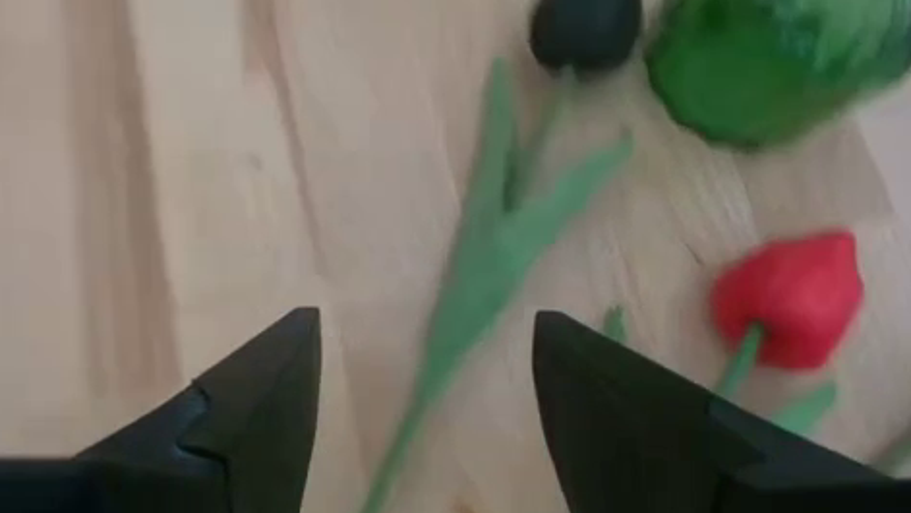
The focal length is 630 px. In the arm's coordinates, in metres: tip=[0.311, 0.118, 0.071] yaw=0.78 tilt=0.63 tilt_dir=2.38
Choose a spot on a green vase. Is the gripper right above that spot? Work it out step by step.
Green vase: pixel (805, 8)
Where the gripper would land: (414, 355)
Error right in the image ≈ 0.098 m
Error up in the image ≈ 0.082 m
Image right, in the arm's axes = (cos(yaw), sin(yaw)) = (cos(0.78), sin(0.78)) = (0.711, 0.703)
Image up, in the arm's axes = (-sin(yaw), cos(yaw)) = (-0.703, 0.711)
Move = error right × image right + error up × image up = 0.098 × (0.711, 0.703) + 0.082 × (-0.703, 0.711) = (0.012, 0.127) m
Target = tip + move = (0.311, 0.118) + (0.012, 0.127) = (0.323, 0.245) m
Length of the move = √(0.012² + 0.127²) = 0.128 m
Lined up (within 0.02 m)? 0.128 ≥ 0.02, so no
